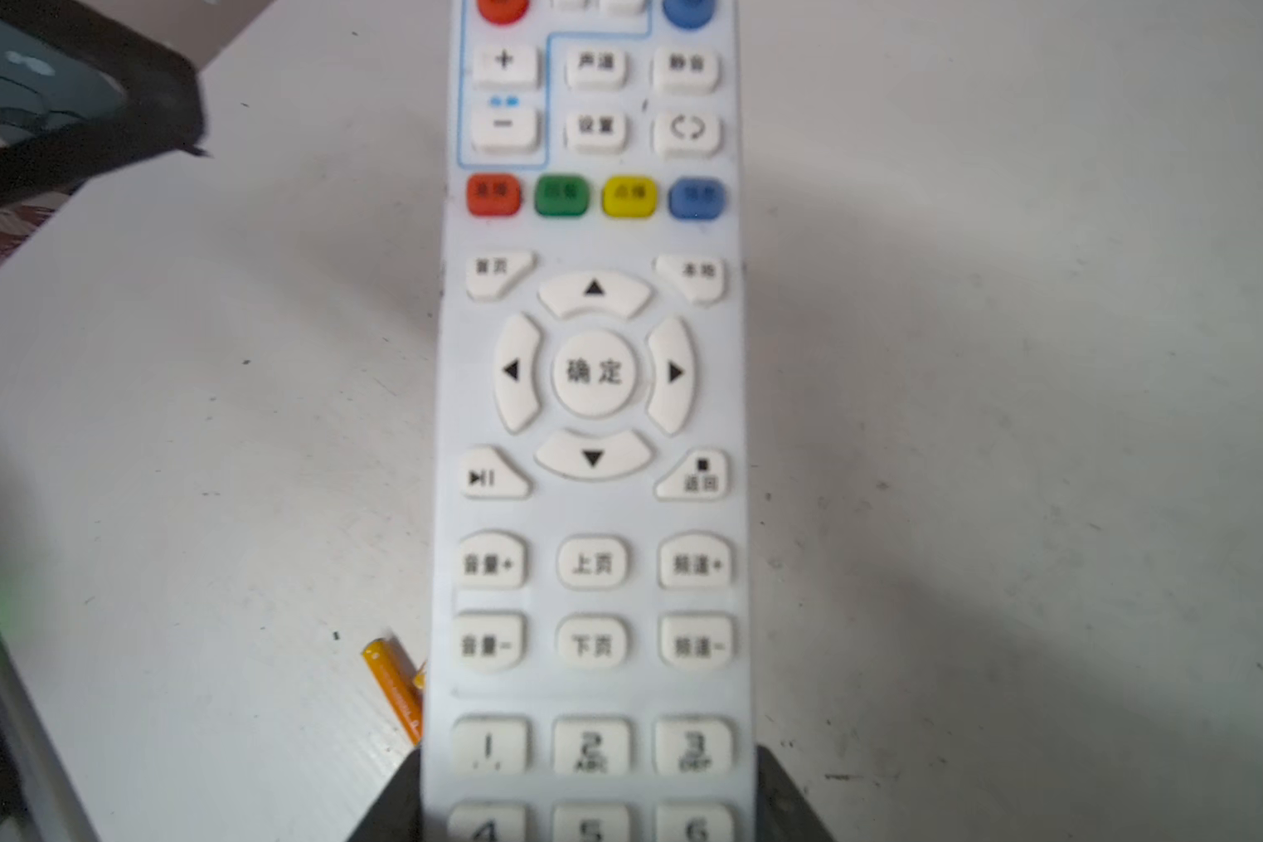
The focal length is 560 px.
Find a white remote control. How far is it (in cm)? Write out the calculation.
Position in the image: (589, 765)
Opposite edges: (437, 462), (745, 462)
Apparent size = 745 - 437 = 308 px
Physical size ≈ 4.5 cm
Distance = focal length × physical size / apparent size = 560 × 4.5 / 308 = 8.2 cm
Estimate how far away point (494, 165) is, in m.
0.088
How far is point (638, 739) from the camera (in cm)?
7.7
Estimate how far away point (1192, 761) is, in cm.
16.3
